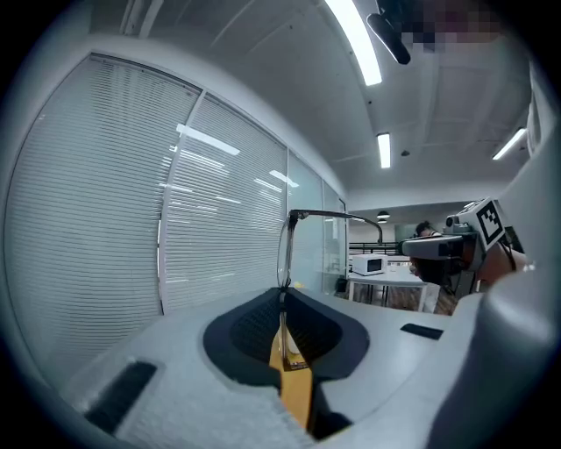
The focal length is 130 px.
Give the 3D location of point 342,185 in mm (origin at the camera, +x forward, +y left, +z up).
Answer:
(3477, -1743, 1078)

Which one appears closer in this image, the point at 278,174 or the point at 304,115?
the point at 278,174

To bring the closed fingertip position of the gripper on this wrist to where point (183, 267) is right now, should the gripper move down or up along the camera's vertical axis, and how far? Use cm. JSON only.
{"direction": "down", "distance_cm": 20.5}

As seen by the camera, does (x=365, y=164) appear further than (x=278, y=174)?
Yes

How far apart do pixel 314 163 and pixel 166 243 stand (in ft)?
7.344

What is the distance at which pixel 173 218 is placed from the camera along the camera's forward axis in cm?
62.2

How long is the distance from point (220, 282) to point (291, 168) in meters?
1.417

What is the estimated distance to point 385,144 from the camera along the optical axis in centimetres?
170.1

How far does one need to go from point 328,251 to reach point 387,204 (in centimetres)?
257.4

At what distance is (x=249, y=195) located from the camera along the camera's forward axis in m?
1.056

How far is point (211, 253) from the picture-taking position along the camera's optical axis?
0.791 m

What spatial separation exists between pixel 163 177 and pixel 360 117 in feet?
9.918

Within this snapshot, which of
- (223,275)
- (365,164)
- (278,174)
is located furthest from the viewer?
(365,164)

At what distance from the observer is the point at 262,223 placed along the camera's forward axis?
1.155 metres

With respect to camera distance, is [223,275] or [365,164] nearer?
[223,275]

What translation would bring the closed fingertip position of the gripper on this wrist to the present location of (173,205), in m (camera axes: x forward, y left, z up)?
(0.516, 0.611, 0.154)

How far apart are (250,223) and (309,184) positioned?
124.9cm

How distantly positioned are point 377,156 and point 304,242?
119.56 inches

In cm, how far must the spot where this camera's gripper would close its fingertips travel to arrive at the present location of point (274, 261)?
118.6

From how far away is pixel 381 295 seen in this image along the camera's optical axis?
2.202m

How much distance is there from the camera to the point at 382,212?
4399 mm

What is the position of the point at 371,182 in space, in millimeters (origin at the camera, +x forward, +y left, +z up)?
(3464, -2739, 1232)

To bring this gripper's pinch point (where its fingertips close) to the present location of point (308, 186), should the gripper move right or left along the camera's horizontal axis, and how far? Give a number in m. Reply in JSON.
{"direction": "right", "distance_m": 0.408}

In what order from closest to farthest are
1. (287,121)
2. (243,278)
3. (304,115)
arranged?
(243,278), (287,121), (304,115)

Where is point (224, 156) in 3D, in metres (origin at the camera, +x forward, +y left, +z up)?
(0.886, 0.418, 0.502)

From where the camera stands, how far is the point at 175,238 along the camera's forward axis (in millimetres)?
629

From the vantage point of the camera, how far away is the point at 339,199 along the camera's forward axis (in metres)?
3.248
